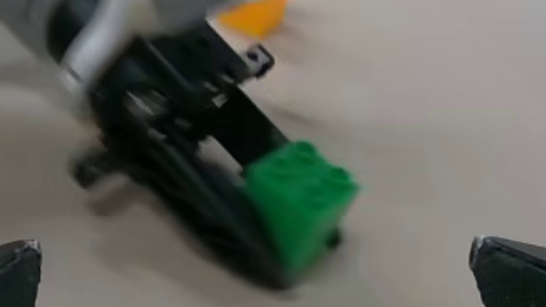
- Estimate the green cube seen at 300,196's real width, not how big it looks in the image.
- 3.7 cm.
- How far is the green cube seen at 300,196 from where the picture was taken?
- 23.7 cm.
